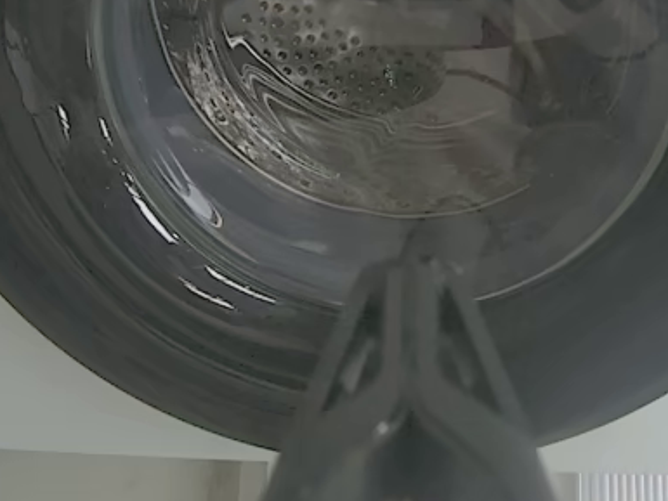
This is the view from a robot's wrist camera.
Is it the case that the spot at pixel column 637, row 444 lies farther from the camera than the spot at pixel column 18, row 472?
No
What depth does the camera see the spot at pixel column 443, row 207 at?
52.8 centimeters
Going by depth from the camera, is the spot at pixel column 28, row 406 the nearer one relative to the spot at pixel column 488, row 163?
No
